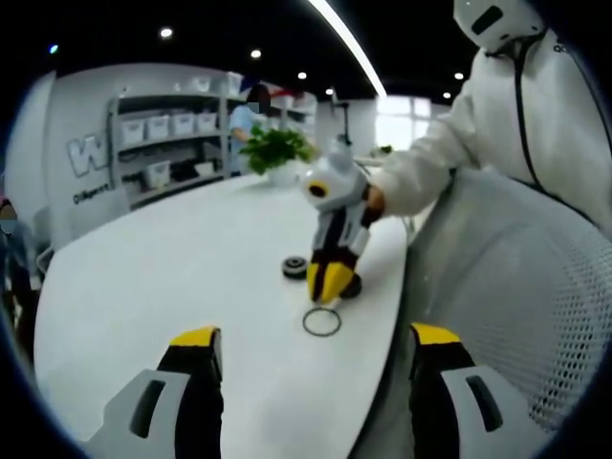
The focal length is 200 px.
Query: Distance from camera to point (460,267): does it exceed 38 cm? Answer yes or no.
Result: No.
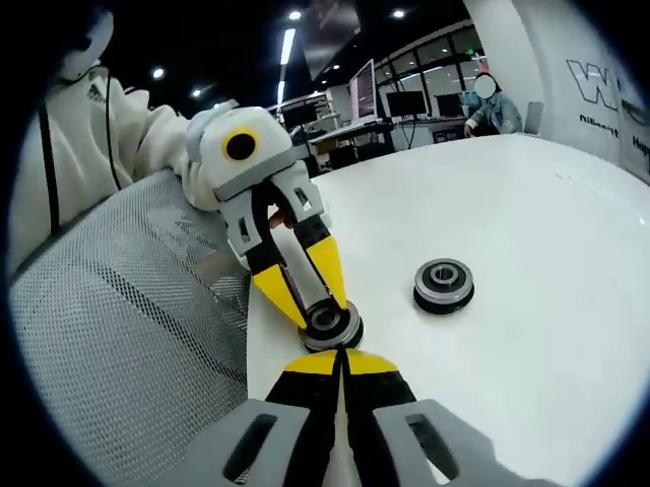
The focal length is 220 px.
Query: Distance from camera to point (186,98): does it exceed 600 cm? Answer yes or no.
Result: No.
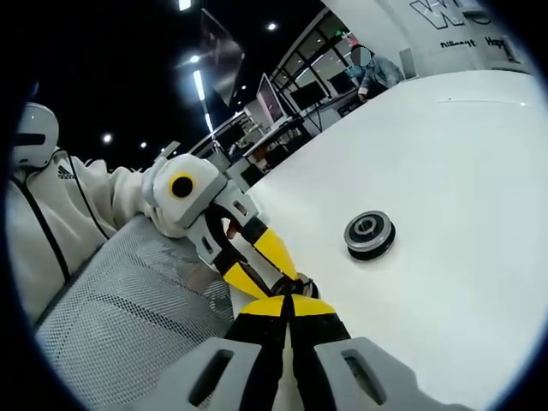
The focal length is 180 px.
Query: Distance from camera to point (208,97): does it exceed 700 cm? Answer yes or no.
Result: No.
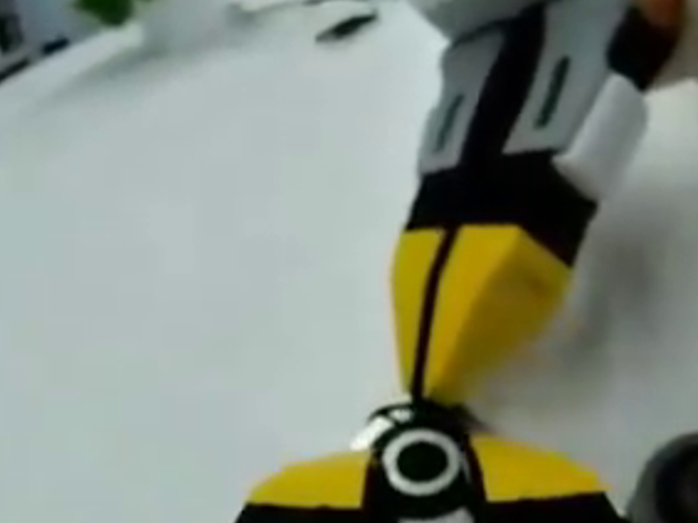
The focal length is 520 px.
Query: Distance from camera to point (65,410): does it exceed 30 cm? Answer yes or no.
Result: No.
